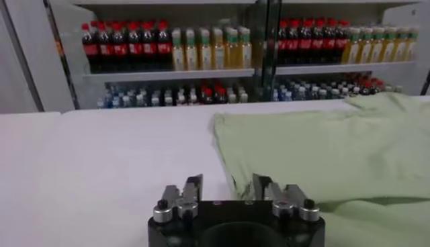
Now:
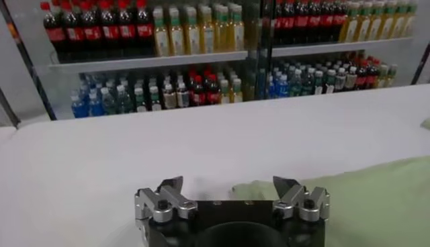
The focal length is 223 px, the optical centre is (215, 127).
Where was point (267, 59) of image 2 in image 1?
[272, 76]
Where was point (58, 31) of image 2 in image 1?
[93, 47]
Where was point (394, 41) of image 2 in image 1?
[396, 64]
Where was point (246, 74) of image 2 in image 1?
[254, 91]
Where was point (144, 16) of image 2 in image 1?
[164, 36]
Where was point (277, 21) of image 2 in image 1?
[282, 43]
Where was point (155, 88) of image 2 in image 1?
[170, 98]
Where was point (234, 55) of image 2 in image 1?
[242, 72]
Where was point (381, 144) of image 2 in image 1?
[334, 136]
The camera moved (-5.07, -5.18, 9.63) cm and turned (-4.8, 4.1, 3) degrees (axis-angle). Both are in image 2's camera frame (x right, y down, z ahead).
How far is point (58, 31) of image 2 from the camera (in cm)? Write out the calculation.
In image 1: (93, 47)
Lens distortion: small
Without the rotation = (93, 47) rotated by (4.8, -4.1, -3) degrees = (62, 29)
Shift in x = 62 - 58 = 4 px, too small to triangulate
Depth ≈ 89.7 cm
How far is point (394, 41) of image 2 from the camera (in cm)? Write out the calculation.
In image 1: (396, 64)
Lens distortion: small
Without the rotation = (396, 64) rotated by (4.8, -4.1, -3) degrees = (372, 38)
Shift in x = 372 - 394 = -22 px
Pixels from centre = 372 - 215 = 157 px
Depth = (focal length · move right - pixels from centre · move ahead) / shift = (223 · (-5.07) - 157 · 9.63) / (-22) = (-1130.61 - 1511.91) / (-22) = -2642.52 / (-22) = 120.1 cm
